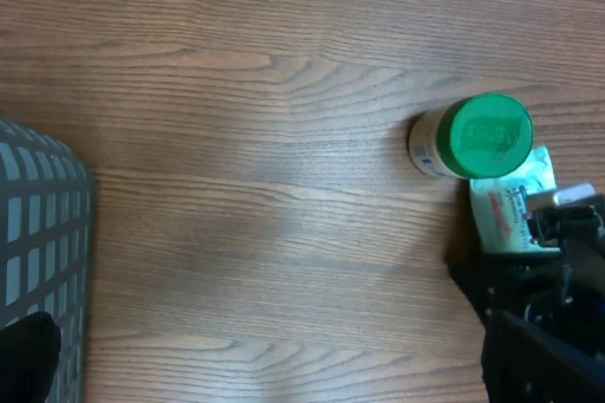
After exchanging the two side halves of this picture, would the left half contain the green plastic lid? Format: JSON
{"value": "yes"}

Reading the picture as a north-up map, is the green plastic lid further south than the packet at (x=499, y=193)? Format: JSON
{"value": "no"}

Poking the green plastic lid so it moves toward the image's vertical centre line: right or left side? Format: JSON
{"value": "right"}

